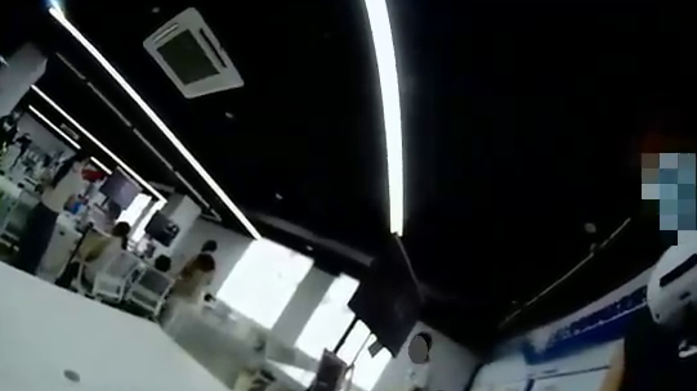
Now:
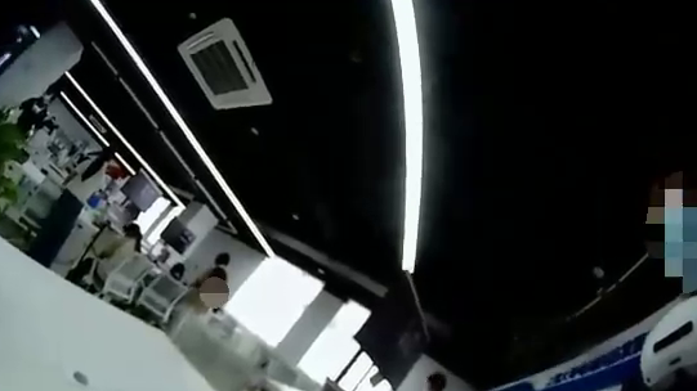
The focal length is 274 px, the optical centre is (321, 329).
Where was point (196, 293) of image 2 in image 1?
[185, 283]
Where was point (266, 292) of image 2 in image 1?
[256, 275]
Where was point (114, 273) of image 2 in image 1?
[101, 273]
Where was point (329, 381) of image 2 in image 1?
[326, 352]
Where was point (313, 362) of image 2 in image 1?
[309, 339]
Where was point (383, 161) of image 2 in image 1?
[362, 132]
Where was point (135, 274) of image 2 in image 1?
[123, 272]
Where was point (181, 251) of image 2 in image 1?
[166, 243]
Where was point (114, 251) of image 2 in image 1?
[100, 252]
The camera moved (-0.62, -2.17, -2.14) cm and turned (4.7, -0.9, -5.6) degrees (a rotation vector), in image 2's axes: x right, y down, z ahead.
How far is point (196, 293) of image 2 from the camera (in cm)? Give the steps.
Match in image 1: (185, 283)
Lens distortion: too large to triangulate
Depth by eye ~ 319.6 cm
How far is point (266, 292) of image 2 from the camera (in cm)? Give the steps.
Match in image 1: (256, 275)
Lens distortion: small
With the camera's turn undone = (256, 275) rotated by (-4.7, 0.9, 5.6) degrees = (266, 292)
Disparity in x = 266 - 266 = 0 px, too small to triangulate
Depth by eye ~ 549.3 cm
